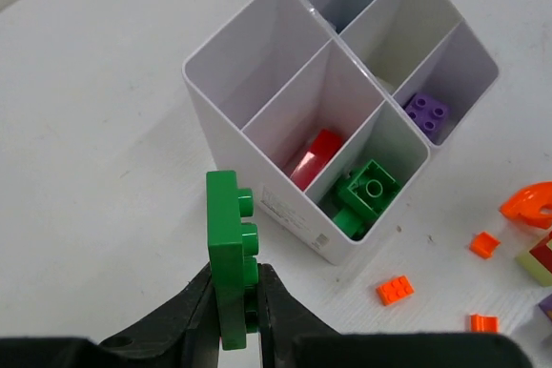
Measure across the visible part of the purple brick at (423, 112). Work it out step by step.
Physical span ≈ 3.3 cm
Opposite edges: (409, 103), (442, 125)
Span in pixels = √((442 − 409)² + (125 − 103)²) = 40 px
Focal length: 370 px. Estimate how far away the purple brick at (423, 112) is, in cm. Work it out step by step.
Distance = focal length × physical span / span in pixels = 370 × 3.3 / 40 = 30.5 cm
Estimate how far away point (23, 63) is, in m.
0.400
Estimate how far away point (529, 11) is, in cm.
38.9
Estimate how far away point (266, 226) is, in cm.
32.6
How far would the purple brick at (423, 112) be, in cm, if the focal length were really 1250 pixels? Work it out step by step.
Distance = focal length × physical span / span in pixels = 1250 × 3.3 / 40 = 103.1 cm
